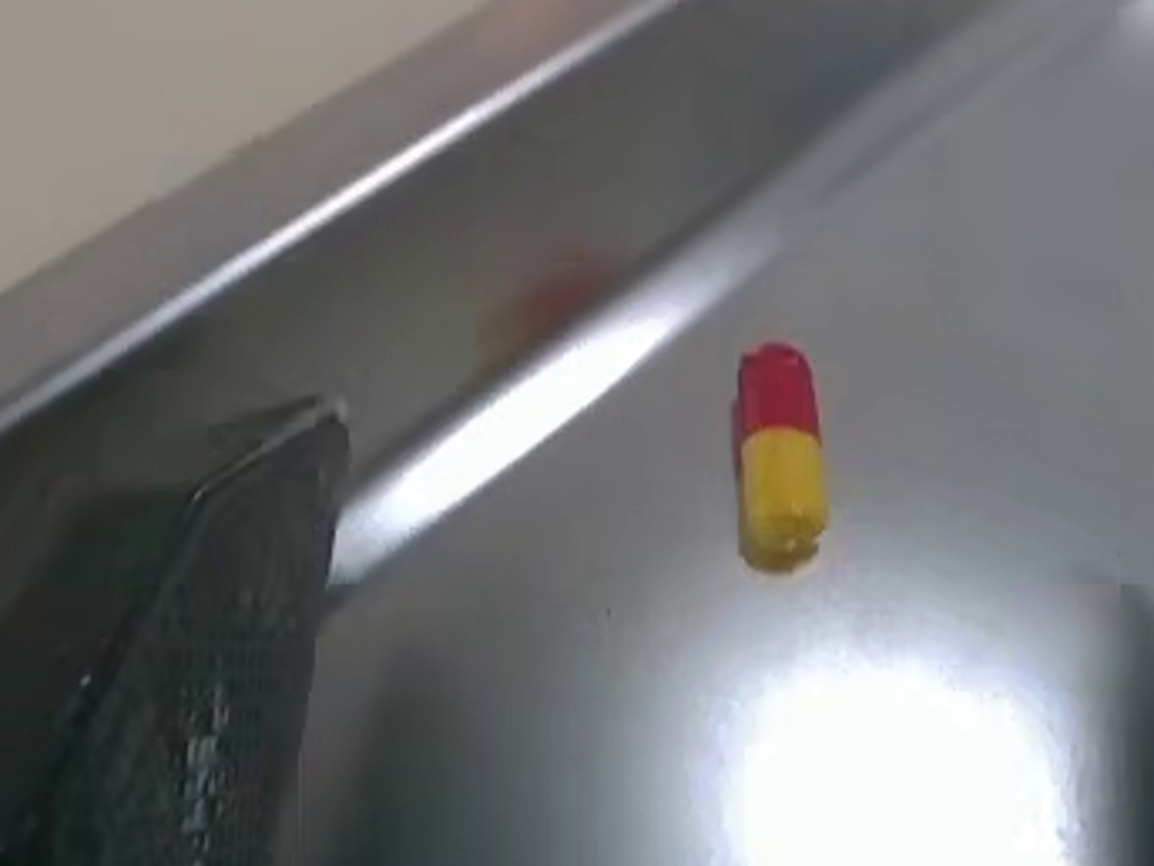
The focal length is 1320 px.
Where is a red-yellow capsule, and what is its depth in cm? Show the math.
Pixel: (776, 401)
Edge pixels: (775, 343), (786, 565)
Size in the image = sqrt((786 - 775)^2 + (565 - 343)^2) = 222 px
Physical size ≈ 2.2 cm
Depth = focal length * physical size / size in the image = 1320 * 2.2 / 222 = 13.1 cm
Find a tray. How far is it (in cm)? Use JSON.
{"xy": [971, 817], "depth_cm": 11.3}
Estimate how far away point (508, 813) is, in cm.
11.2
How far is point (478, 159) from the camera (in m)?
0.131
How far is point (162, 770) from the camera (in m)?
0.065
